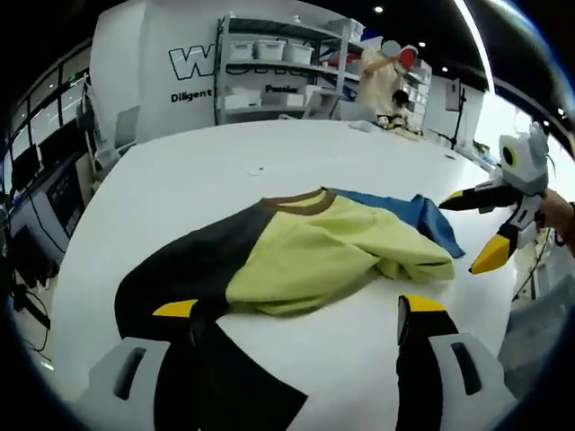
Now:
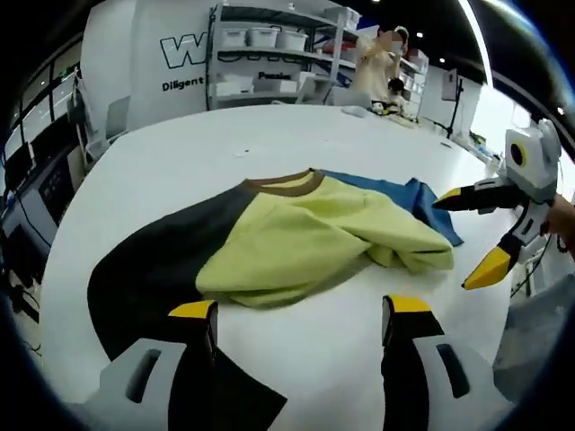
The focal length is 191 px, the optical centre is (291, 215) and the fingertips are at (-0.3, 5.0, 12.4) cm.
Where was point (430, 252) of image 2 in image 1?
[433, 264]
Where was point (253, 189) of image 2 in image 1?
[271, 208]
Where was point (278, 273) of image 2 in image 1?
[297, 285]
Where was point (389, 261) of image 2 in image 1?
[395, 274]
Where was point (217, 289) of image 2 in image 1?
[243, 300]
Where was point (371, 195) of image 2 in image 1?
[379, 213]
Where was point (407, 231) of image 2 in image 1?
[412, 246]
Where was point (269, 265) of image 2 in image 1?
[291, 278]
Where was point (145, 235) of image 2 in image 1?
[170, 253]
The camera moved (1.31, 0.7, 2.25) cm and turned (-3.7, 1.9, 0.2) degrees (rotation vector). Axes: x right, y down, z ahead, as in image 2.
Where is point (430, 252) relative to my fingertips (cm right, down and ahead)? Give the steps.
Match in image 1: (433, 264)
Lens distortion: too large to triangulate
Depth by eye ≈ 16.1 cm
Right of the camera ≈ 14.8 cm
Down from the camera ≈ 4.0 cm
Offset = (right, down, depth) - fingertips = (14.8, 4.0, 16.1) - (-0.3, 5.0, 12.4) = (15.1, -1.0, 3.7) cm
Between the fingers? no
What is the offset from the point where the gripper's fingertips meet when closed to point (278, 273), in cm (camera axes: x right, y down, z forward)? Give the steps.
Match in image 1: (297, 285)
Lens distortion: too large to triangulate
Depth by eye ≈ 15.0 cm
Right of the camera ≈ -1.1 cm
Down from the camera ≈ 4.7 cm
Offset = (right, down, depth) - fingertips = (-1.1, 4.7, 15.0) - (-0.3, 5.0, 12.4) = (-0.8, -0.3, 2.6) cm
Between the fingers? no
